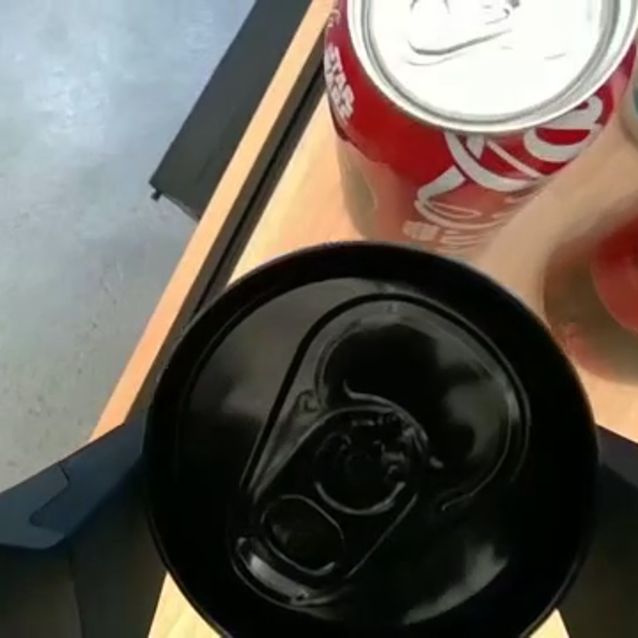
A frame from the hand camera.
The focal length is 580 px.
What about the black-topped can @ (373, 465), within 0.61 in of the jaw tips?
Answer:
No
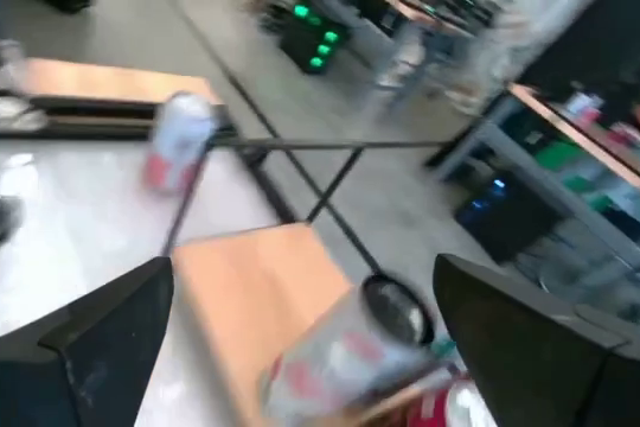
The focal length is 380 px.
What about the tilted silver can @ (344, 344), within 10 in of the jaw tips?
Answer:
Yes
